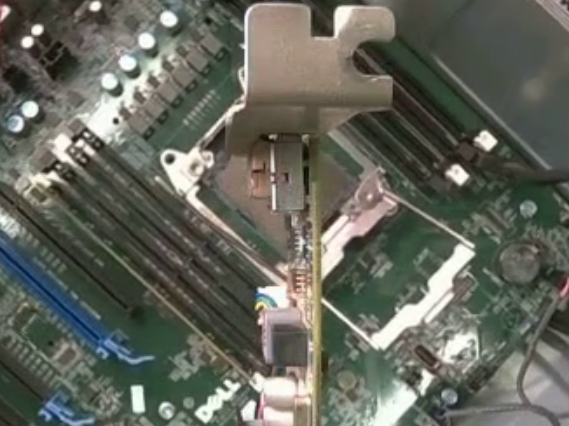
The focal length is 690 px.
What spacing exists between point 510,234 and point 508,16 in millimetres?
116

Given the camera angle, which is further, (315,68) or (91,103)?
(91,103)

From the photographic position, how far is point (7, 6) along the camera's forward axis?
0.324 metres

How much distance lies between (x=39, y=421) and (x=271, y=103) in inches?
10.25

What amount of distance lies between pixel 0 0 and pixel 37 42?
3.5 cm

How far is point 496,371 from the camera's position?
346 mm

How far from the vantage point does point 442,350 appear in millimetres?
344

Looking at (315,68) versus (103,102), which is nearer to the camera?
(315,68)

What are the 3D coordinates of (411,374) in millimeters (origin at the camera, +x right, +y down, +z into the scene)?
(62, 79, 334)

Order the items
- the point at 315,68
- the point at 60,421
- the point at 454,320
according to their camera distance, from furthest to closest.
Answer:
the point at 454,320
the point at 60,421
the point at 315,68

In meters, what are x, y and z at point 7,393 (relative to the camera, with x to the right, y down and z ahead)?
(-0.138, 0.090, 0.326)

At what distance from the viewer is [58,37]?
1.117ft

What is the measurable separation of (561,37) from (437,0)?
6.3 centimetres

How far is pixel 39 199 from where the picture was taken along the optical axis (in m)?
0.332

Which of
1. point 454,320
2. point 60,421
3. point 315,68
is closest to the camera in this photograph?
point 315,68

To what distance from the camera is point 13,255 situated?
12.72 inches

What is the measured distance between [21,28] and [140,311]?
14.9 centimetres

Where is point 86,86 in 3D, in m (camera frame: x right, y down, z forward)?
(-0.097, -0.062, 0.340)

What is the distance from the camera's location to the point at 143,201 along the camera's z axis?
1.105 feet

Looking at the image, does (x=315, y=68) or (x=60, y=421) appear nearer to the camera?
(x=315, y=68)

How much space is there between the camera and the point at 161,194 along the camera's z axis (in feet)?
1.096

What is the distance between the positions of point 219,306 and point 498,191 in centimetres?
15.0

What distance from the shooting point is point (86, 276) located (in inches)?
12.74
